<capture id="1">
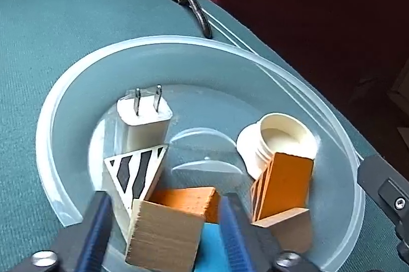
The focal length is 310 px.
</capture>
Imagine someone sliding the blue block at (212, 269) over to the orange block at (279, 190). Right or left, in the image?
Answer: right
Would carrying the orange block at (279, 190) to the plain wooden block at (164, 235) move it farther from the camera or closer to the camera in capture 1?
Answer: closer
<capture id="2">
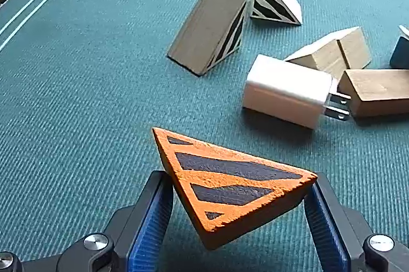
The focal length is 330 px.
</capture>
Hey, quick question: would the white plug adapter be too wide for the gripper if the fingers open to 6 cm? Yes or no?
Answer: no
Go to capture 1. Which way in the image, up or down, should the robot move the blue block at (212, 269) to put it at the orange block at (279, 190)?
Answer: up
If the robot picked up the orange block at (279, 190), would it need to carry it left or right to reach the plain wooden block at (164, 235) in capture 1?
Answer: left
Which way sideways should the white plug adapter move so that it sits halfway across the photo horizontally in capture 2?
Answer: left
